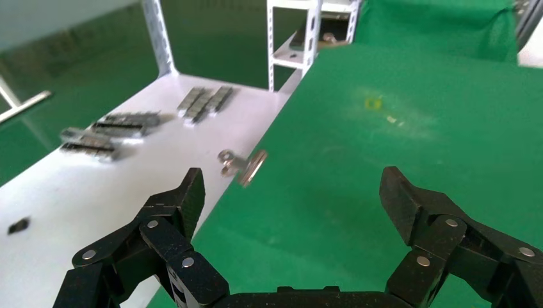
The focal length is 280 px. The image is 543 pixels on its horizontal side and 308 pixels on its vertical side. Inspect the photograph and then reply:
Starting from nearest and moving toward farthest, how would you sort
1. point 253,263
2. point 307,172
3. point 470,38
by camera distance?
point 253,263
point 307,172
point 470,38

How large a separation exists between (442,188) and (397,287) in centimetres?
36.8

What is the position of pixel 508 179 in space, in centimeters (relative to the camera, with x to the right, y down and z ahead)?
(33.8, 3.2, 39.5)

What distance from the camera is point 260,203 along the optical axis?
0.355 metres

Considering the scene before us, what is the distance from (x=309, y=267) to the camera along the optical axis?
295 millimetres

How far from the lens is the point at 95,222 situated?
0.465m

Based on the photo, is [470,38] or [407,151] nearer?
[407,151]

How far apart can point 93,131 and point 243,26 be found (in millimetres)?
2579

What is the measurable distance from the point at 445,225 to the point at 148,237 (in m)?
0.110

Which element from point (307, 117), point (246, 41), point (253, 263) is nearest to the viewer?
point (253, 263)

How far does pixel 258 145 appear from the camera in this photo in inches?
17.11

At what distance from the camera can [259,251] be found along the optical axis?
12.05 inches

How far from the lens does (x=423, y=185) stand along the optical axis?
38.8 cm

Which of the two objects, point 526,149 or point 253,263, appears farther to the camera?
point 526,149

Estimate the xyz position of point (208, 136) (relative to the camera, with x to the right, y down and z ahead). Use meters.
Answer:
(-0.142, -0.047, 0.620)

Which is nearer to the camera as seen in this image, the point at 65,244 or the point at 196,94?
the point at 65,244

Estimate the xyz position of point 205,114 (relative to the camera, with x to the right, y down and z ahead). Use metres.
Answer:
(-0.163, -0.105, 0.680)

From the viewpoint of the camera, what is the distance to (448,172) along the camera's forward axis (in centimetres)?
40.6

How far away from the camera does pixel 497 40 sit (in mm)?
1074

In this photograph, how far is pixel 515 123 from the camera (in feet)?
1.592

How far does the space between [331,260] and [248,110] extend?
1.540 ft

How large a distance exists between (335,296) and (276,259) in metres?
0.240

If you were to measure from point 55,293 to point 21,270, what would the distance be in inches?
3.01
